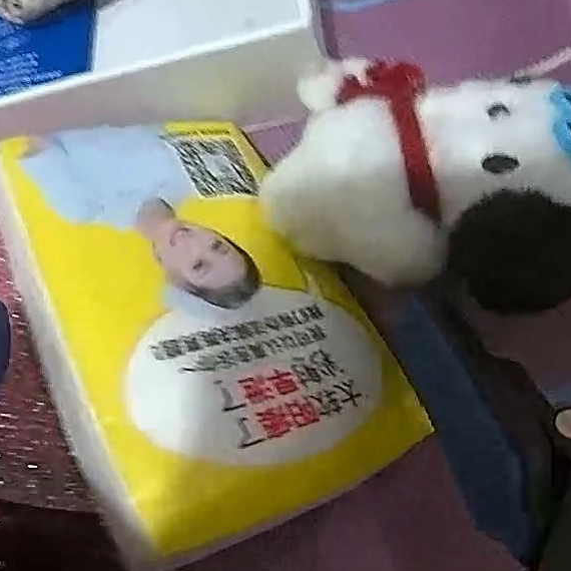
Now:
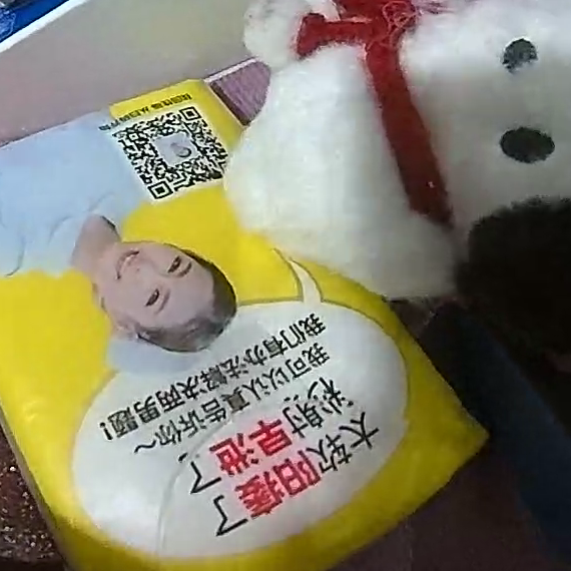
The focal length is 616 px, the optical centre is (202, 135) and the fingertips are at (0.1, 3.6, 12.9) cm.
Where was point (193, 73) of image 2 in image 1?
[229, 119]
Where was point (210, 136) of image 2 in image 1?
[243, 164]
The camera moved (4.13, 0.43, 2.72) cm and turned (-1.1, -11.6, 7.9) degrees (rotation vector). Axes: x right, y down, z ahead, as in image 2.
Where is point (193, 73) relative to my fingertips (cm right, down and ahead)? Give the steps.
Same point in image 1: (229, 119)
Lens distortion: small
Without the rotation = (229, 119) rotated by (1.1, 11.6, -7.9) degrees = (353, 94)
Shift in x = 353 - 193 = 160 px
Pixels from centre = 353 - 202 = 151 px
Depth = (focal length * move right - pixels from centre * move ahead) / shift = (616 * 4.13 - 151 * 2.72) / 160 = (2544.08 - 410.72) / 160 = 2133.36 / 160 = 13.3 cm
Right of the camera = (x - centre x) * depth / focal length = (193 - 202) * 13.3 / 616 = -0.2 cm
Down from the camera = (y - centre y) * depth / focal length = (73 - 135) * 13.3 / 616 = -1.3 cm
Offset = (right, down, depth) - fingertips = (-0.2, -1.3, 13.3) - (0.1, 3.6, 12.9) = (-0.3, -4.9, 0.4) cm
Is that point where the fingertips would close? no
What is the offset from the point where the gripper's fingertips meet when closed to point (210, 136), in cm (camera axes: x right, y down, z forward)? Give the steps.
Same point in image 1: (243, 164)
Lens distortion: small
Without the rotation = (243, 164) rotated by (1.1, 11.6, -7.9) degrees = (374, 138)
Shift in x = 374 - 210 = 164 px
Pixels from centre = 374 - 202 = 172 px
Depth = (focal length * move right - pixels from centre * move ahead) / shift = (616 * 4.13 - 172 * 2.72) / 164 = (2544.08 - 467.84) / 164 = 2076.24 / 164 = 12.7 cm
Right of the camera = (x - centre x) * depth / focal length = (210 - 202) * 12.7 / 616 = 0.2 cm
Down from the camera = (y - centre y) * depth / focal length = (136 - 135) * 12.7 / 616 = 0.0 cm
Offset = (right, down, depth) - fingertips = (0.2, 0.0, 12.7) - (0.1, 3.6, 12.9) = (0.1, -3.6, -0.2) cm
Is that point where the fingertips would close? no
